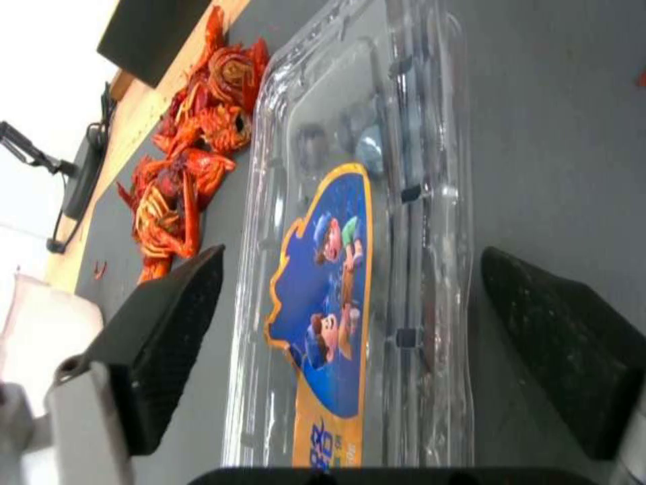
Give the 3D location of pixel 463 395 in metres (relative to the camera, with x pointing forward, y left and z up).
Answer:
(0.116, -0.049, -0.040)

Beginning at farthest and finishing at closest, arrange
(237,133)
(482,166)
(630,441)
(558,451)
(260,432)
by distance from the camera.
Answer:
(237,133)
(260,432)
(482,166)
(558,451)
(630,441)

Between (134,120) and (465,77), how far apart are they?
0.529 metres

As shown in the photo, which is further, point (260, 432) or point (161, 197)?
point (161, 197)

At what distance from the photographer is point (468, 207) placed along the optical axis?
0.428 feet

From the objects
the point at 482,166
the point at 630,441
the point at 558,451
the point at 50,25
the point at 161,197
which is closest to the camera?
the point at 630,441

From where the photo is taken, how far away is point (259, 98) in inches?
9.22

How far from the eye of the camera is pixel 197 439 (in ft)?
0.703

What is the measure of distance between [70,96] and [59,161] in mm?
156

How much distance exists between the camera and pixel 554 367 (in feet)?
0.284

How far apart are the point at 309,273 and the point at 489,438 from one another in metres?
0.079

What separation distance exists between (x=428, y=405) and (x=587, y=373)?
5.5 cm

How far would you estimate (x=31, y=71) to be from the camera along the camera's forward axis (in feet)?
2.111

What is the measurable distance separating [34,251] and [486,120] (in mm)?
1341

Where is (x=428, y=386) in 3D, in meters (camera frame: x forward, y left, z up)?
(0.121, -0.038, -0.039)

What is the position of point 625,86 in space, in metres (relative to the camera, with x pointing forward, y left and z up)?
(0.105, -0.098, 0.039)

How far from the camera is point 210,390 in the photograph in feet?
0.712

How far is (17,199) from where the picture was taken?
0.905 metres

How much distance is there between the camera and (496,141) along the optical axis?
5.08 inches

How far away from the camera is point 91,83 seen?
2.182 feet

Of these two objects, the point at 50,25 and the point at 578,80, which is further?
the point at 50,25

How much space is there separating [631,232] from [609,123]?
0.093 ft
